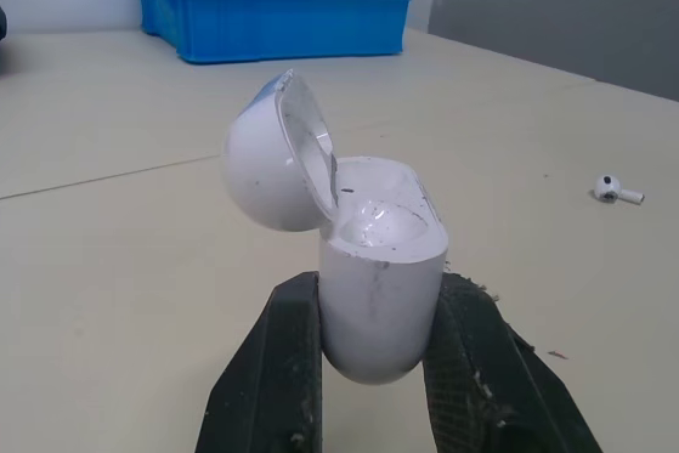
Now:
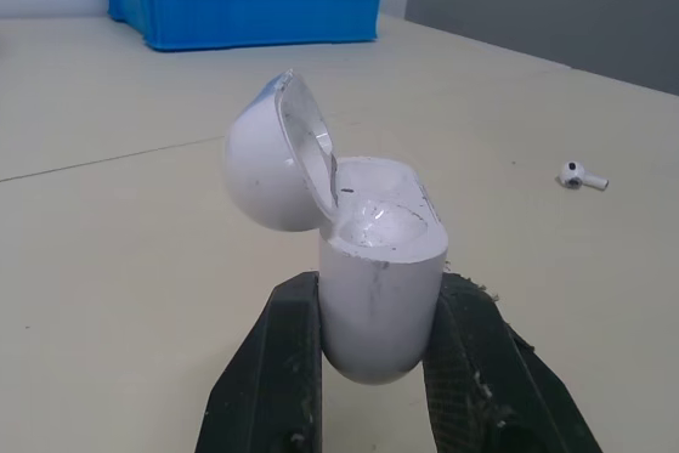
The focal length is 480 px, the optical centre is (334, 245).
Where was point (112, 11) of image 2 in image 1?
[146, 25]
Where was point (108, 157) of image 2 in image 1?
[148, 167]
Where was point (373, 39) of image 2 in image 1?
[399, 52]
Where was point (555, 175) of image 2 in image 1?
[589, 189]
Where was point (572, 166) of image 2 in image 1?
[607, 180]
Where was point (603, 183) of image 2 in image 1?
[638, 198]
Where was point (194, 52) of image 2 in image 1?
[225, 65]
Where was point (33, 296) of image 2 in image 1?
[83, 302]
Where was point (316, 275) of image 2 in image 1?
on the gripper
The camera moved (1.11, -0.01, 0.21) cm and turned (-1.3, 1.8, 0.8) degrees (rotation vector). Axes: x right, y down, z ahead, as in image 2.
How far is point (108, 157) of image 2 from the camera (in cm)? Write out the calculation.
Match in image 1: (148, 167)
Lens distortion: small
Corrected for the turn = (148, 167) rotated by (1.3, -1.8, -0.8) degrees = (128, 157)
Shift in x = 128 - 108 = 20 px
Pixels from centre = 128 - 334 = -206 px
Depth = (focal length · move right - pixels from centre · move ahead) / shift = (480 · 1.11 - (-206) · 0.21) / 20 = (532.8 - (-43.26)) / 20 = 576.06 / 20 = 28.8 cm
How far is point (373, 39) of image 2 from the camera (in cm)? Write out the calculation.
Match in image 1: (399, 52)
Lens distortion: small
Corrected for the turn = (399, 52) rotated by (1.3, -1.8, -0.8) degrees = (381, 39)
Shift in x = 381 - 373 = 8 px, too small to triangulate
Estimated depth ≈ 63.5 cm
